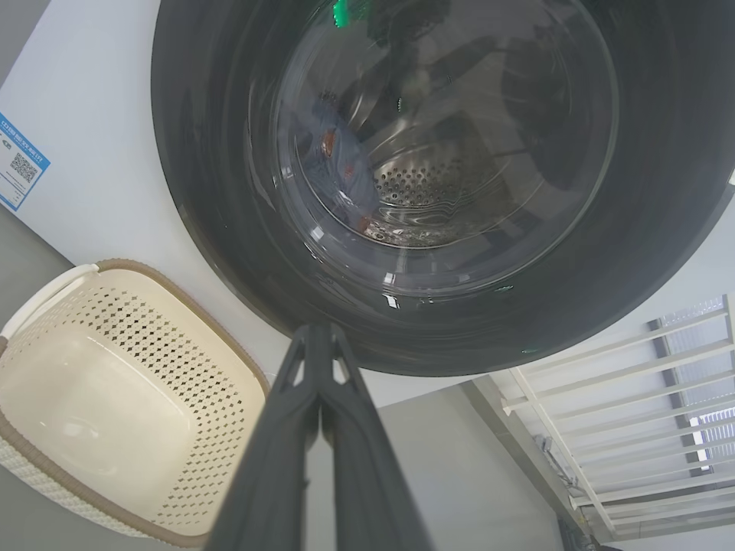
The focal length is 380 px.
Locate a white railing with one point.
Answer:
(645, 383)

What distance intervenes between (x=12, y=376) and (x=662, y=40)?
640 millimetres

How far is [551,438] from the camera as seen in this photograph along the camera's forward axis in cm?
160.8

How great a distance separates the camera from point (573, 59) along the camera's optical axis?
0.294 metres

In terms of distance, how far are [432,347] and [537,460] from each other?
152.0 centimetres

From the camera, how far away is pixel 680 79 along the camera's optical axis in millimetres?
261

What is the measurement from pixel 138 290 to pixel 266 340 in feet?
0.558

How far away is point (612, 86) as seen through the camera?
288 mm

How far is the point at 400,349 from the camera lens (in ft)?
1.374

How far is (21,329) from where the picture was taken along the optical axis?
28.5 centimetres

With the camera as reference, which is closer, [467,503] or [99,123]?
[99,123]

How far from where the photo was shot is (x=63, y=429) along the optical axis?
0.382 m

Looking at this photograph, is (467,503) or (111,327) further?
(467,503)

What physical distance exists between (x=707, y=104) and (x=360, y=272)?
307 millimetres

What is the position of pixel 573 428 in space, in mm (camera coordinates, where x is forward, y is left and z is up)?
(1554, -810, -603)

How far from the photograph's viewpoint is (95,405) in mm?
422

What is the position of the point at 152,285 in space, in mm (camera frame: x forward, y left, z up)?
(417, 252, -13)

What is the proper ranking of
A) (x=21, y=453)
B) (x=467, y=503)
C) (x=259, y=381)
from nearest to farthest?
(x=21, y=453) → (x=259, y=381) → (x=467, y=503)
